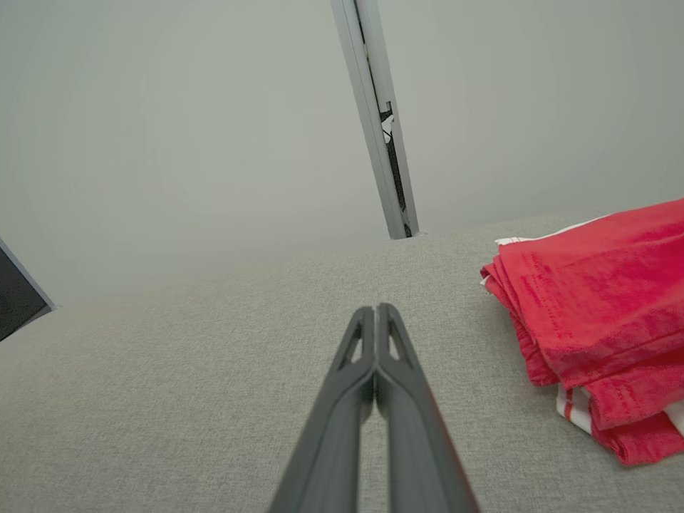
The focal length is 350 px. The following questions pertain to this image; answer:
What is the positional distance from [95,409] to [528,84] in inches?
28.91

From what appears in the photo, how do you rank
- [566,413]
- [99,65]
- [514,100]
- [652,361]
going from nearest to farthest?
1. [652,361]
2. [566,413]
3. [514,100]
4. [99,65]

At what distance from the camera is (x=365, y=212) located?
2.452 ft

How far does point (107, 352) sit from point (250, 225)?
45.6 centimetres

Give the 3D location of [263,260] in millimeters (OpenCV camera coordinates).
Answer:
(-182, 11, 834)

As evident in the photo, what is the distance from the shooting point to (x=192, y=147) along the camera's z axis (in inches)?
29.42

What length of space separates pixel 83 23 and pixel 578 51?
85.7 centimetres

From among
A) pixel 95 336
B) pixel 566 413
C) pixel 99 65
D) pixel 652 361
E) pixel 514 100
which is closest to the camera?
pixel 652 361

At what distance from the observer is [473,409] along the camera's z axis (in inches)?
7.56

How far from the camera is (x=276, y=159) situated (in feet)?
2.39

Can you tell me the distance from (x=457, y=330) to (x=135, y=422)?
25.5cm

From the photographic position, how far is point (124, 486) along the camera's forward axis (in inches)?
8.65

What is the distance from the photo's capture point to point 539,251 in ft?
0.70

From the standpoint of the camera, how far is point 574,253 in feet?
0.63

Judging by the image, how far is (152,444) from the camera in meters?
0.24

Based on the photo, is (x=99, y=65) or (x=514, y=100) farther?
(x=99, y=65)

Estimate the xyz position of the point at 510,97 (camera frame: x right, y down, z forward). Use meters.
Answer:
(0.293, -0.278, 0.606)

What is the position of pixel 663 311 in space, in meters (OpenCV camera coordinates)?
(0.138, 0.023, 0.135)

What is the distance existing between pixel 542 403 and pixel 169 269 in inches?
35.29

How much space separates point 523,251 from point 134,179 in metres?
0.82

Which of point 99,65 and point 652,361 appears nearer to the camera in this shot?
point 652,361

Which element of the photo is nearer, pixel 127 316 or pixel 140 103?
pixel 127 316

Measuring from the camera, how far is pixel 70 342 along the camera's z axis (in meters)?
0.44
